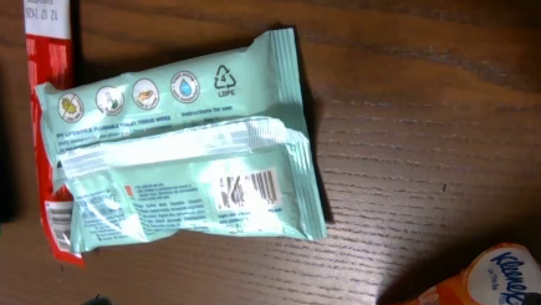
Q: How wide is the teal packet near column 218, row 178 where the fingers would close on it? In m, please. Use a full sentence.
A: The true width of the teal packet near column 218, row 178 is 0.044 m.
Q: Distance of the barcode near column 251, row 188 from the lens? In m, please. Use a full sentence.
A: The barcode near column 251, row 188 appears at a camera distance of 0.167 m.
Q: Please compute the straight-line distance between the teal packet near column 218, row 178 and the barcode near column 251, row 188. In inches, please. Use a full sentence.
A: The real-world distance between the teal packet near column 218, row 178 and the barcode near column 251, row 188 is approximately 0.6 in.
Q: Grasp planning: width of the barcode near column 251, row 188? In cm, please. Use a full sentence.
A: The barcode near column 251, row 188 has a width of 1.4 cm.
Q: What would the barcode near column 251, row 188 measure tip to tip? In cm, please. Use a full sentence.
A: The true length of the barcode near column 251, row 188, not its pixel size, is 2.6 cm.
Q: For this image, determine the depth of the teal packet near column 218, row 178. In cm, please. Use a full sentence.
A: The camera sees the teal packet near column 218, row 178 at a depth of 16.9 cm.
